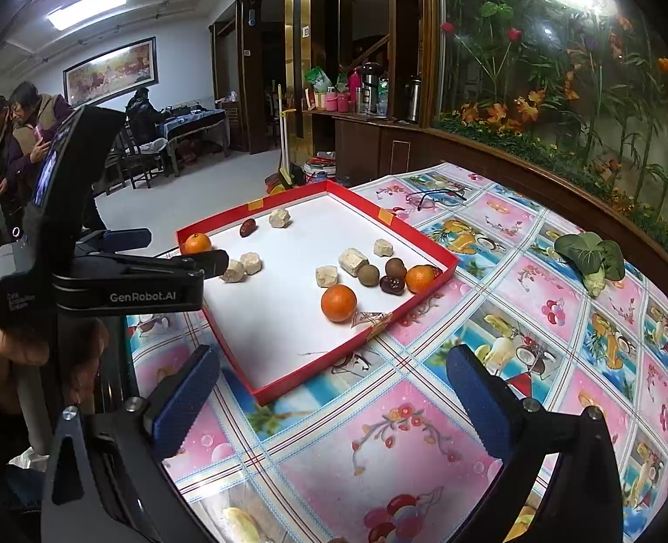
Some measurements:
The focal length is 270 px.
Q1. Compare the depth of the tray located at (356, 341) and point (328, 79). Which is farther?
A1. Point (328, 79).

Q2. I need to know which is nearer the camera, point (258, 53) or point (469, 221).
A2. Point (469, 221).

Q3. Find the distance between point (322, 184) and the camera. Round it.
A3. About 0.43 metres.

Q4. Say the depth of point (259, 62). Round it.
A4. About 2.72 metres.

